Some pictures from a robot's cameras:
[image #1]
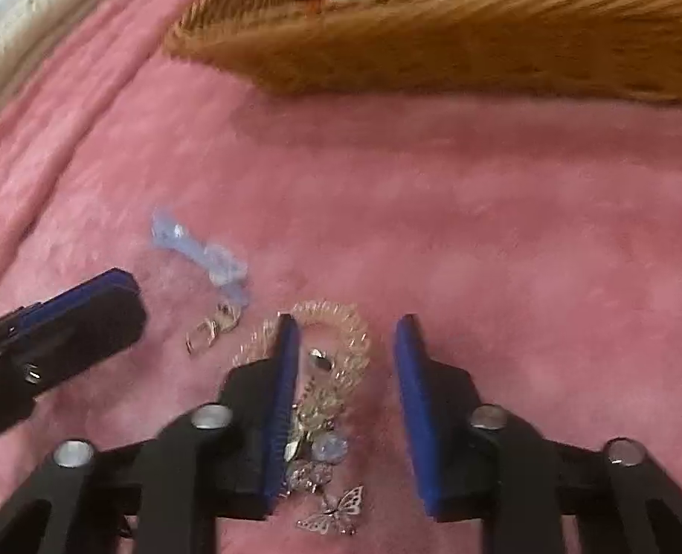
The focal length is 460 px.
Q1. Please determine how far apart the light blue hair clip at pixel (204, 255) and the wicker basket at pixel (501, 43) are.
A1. 5.7 inches

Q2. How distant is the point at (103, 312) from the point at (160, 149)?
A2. 7.0 inches

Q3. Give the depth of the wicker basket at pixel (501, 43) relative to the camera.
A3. 5.2 inches

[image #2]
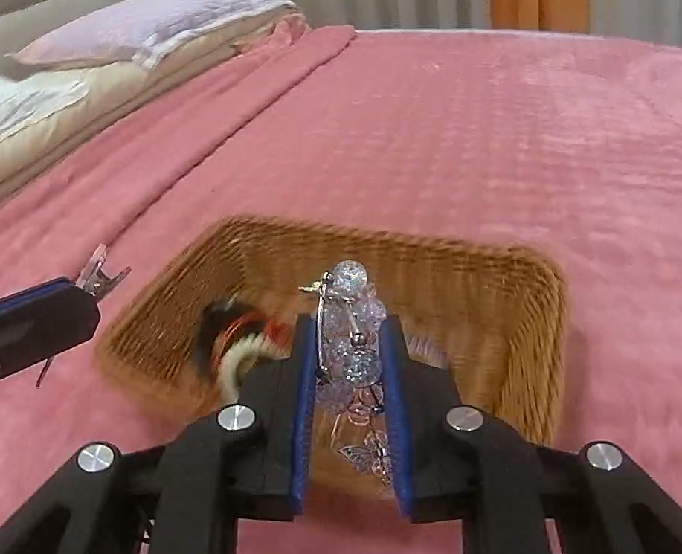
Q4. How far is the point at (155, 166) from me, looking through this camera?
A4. 24.5 inches

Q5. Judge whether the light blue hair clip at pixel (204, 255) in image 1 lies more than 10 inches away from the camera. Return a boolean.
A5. false

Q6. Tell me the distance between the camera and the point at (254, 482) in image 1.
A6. 2.8 inches

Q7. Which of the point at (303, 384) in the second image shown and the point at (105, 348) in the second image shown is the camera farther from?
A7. the point at (105, 348) in the second image shown

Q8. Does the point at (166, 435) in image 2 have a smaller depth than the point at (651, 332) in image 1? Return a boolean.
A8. false

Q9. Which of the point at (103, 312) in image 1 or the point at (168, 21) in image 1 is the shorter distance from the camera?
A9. the point at (103, 312) in image 1

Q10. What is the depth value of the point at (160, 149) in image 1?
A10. 10.5 inches

